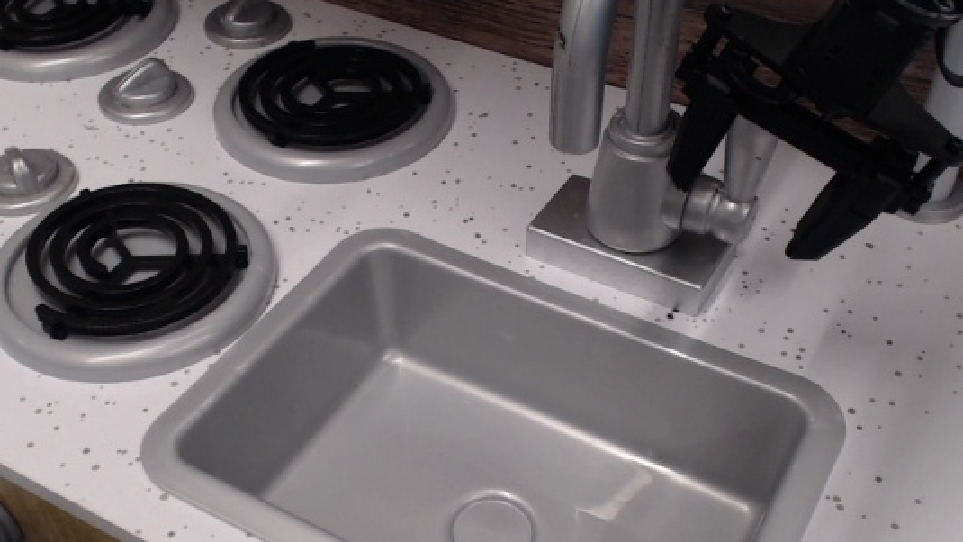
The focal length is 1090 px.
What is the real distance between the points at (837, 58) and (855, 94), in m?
0.01
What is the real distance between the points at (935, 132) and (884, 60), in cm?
4.0
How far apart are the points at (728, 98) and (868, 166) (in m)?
0.06
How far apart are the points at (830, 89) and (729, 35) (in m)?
0.04
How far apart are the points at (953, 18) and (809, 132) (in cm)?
6.5
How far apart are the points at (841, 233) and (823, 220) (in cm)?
0.8
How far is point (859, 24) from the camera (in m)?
0.35
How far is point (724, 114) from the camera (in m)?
0.39
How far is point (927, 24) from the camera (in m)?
0.34
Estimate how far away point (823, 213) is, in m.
0.41
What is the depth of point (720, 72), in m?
0.39
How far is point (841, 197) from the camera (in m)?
0.40
